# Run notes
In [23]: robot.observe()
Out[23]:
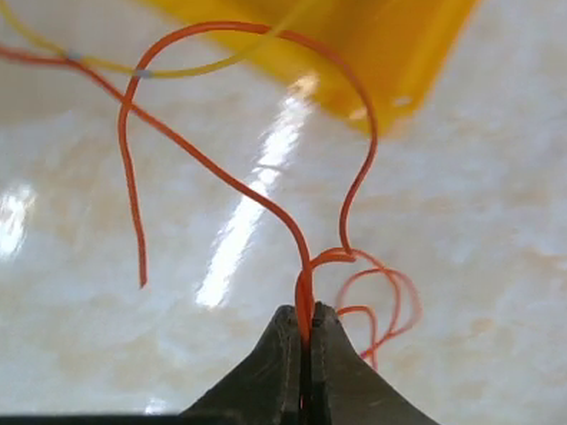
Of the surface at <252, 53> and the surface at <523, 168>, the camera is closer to the surface at <252, 53>.
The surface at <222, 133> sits 22.4 centimetres from the camera.
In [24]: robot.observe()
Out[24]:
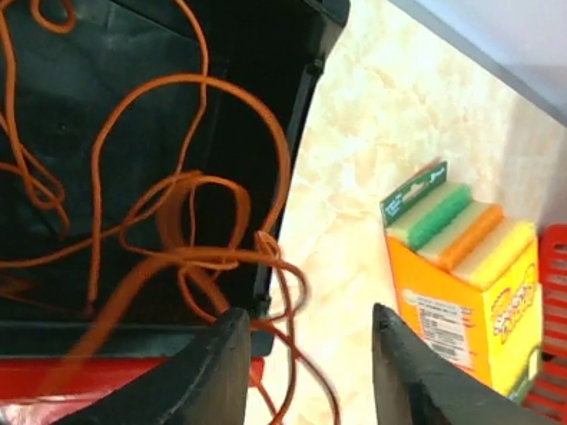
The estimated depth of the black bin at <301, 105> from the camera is 22.4 centimetres.
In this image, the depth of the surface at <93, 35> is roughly 20.5 centimetres.
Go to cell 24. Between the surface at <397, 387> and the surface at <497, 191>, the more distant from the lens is the surface at <497, 191>.
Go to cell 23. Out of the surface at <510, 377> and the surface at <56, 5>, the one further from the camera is the surface at <510, 377>.
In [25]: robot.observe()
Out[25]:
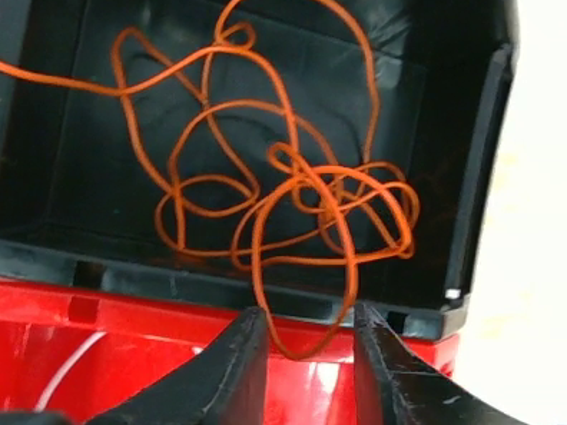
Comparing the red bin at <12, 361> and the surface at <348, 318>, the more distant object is the red bin at <12, 361>.
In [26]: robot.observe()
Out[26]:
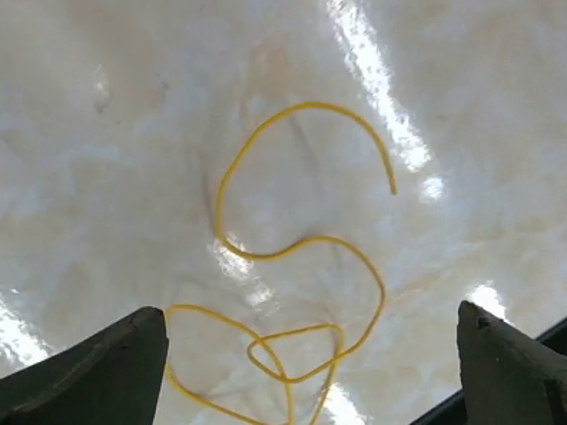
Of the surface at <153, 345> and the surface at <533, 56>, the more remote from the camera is the surface at <533, 56>.
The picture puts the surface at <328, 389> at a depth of 25.0 centimetres.
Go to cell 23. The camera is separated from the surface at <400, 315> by 29.0 centimetres.
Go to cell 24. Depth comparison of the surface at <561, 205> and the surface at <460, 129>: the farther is the surface at <561, 205>.
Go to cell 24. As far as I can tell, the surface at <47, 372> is 13.2 centimetres from the camera.
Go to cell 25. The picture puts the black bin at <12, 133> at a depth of 15.3 centimetres.
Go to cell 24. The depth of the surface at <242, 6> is 18.7 centimetres.
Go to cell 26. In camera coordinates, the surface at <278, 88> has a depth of 21.0 centimetres.
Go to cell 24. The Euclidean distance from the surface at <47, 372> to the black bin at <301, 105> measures 13.8 centimetres.
